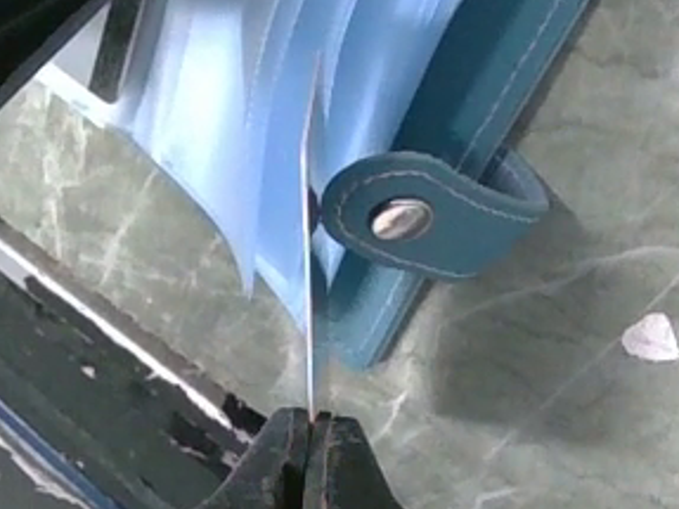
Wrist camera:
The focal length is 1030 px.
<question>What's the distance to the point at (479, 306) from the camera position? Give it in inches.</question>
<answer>That's 7.8in.</answer>
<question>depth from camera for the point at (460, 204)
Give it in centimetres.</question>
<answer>Close to 16.1cm.</answer>
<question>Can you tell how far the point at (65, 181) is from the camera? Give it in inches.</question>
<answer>Depth: 11.0in.</answer>
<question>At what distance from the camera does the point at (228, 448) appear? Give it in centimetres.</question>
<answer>About 26.3cm.</answer>
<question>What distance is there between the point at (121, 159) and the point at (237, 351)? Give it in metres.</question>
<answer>~0.057m</answer>
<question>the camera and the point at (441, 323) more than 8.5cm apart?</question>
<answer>yes</answer>
